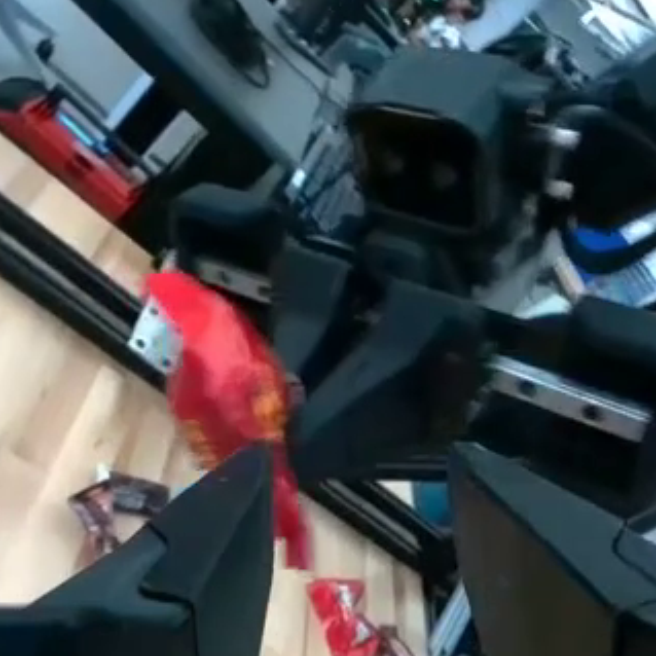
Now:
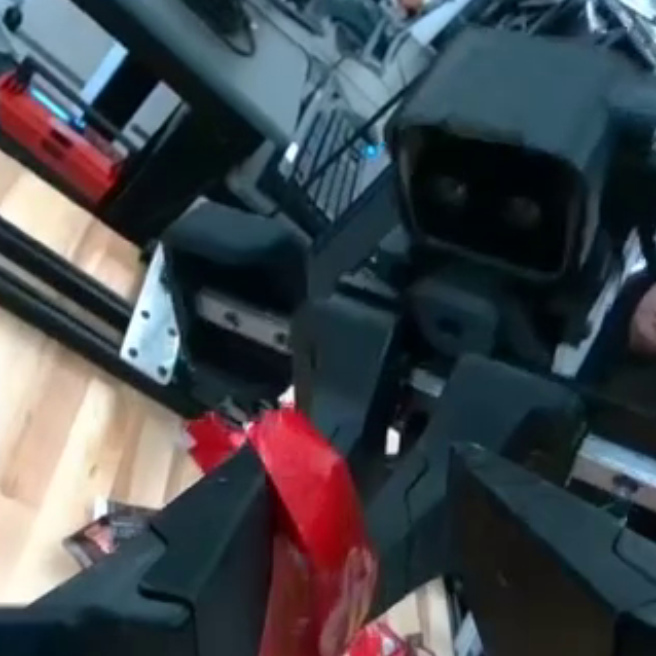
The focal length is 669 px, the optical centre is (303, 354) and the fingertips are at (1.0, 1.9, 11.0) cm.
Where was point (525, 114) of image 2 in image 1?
[441, 98]
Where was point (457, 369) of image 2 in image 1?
[390, 291]
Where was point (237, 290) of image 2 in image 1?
[229, 257]
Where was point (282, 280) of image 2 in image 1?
[265, 246]
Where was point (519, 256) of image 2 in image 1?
[445, 216]
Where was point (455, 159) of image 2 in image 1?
[396, 138]
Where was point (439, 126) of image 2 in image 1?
[381, 107]
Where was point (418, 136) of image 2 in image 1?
[370, 122]
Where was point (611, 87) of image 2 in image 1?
[502, 80]
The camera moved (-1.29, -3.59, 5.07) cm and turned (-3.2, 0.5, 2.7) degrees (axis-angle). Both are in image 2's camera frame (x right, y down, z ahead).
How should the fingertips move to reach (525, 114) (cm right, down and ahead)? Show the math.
Same point in image 1: (441, 98)
Lens distortion: small
Without the rotation = (441, 98) rotated by (3.2, -0.5, -2.7) degrees = (425, 48)
Shift in x = 425 − 525 = -100 px
Pixels from centre = 425 − 303 = 122 px
Depth = (focal length × move right − pixels from centre × move ahead) ÷ shift = (669 × (-1.29) − 122 × 5.07) ÷ (-100) = (-863.01 − 618.54) ÷ (-100) = -1481.55 ÷ (-100) = 14.8 cm
Right of the camera = (x − centre x) × depth ÷ focal length = (525 − 303) × 14.8 ÷ 669 = 4.9 cm
Down from the camera = (y − centre y) × depth ÷ focal length = (114 − 354) × 14.8 ÷ 669 = -5.3 cm
Offset = (right, down, depth) − fingertips = (4.9, -5.3, 14.8) − (1.0, 1.9, 11.0) = (3.9, -7.2, 3.8) cm
Would the fingertips close on that exact spot? no
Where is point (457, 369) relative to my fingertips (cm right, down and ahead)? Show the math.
Same point in image 1: (390, 291)
Lens distortion: small
Without the rotation = (390, 291) rotated by (3.2, -0.5, -2.7) degrees = (381, 249)
Shift in y = 249 − 369 = -120 px
Pixels from centre = 249 − 354 = -105 px
Depth = (focal length × move down − pixels from centre × move ahead) ÷ shift = (669 × (-3.59) − (-105) × 5.07) ÷ (-120) = (-2401.71 − (-532.35)) ÷ (-120) = -1869.36 ÷ (-120) = 15.6 cm
Right of the camera = (x − centre x) × depth ÷ focal length = (457 − 303) × 15.6 ÷ 669 = 3.6 cm
Down from the camera = (y − centre y) × depth ÷ focal length = (369 − 354) × 15.6 ÷ 669 = 0.3 cm
Offset = (right, down, depth) − fingertips = (3.6, 0.3, 15.6) − (1.0, 1.9, 11.0) = (2.6, -1.6, 4.6) cm
Would the fingertips close on that exact spot? no
